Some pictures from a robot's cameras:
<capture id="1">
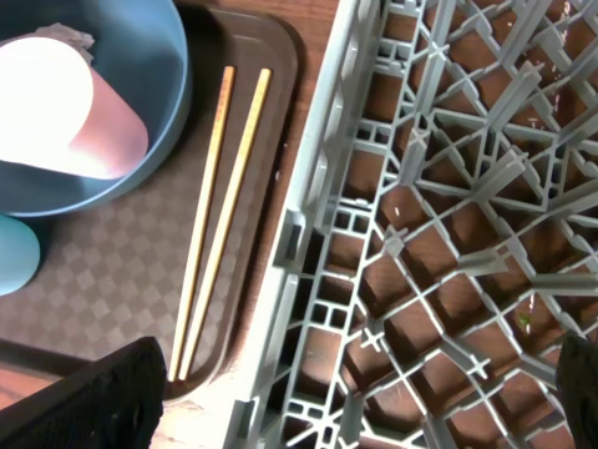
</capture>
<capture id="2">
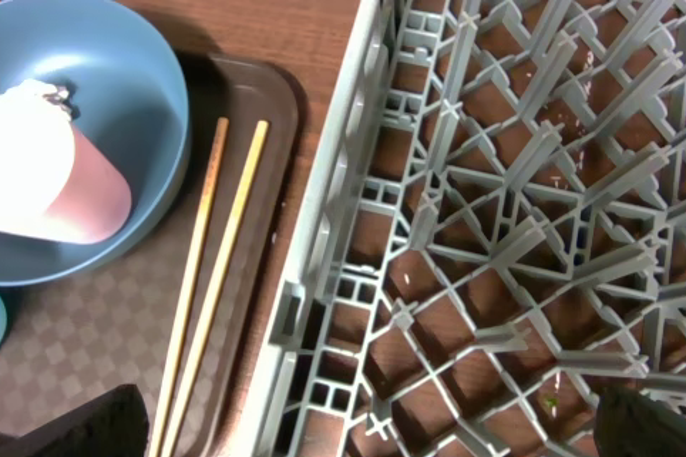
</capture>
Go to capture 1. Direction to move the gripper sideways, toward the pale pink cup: left.
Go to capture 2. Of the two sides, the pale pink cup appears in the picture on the left.
